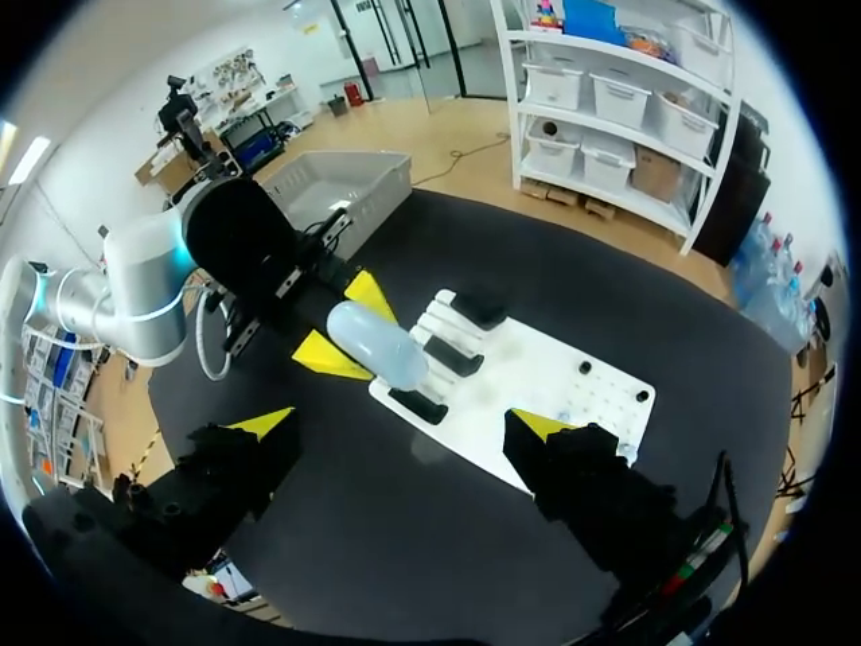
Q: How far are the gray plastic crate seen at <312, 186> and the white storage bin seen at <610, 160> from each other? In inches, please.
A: Close to 54.0 inches.
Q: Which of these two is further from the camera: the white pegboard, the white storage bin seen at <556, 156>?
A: The white storage bin is the farther one.
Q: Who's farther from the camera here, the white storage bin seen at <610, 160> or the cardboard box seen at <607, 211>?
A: The cardboard box, it's more distant.
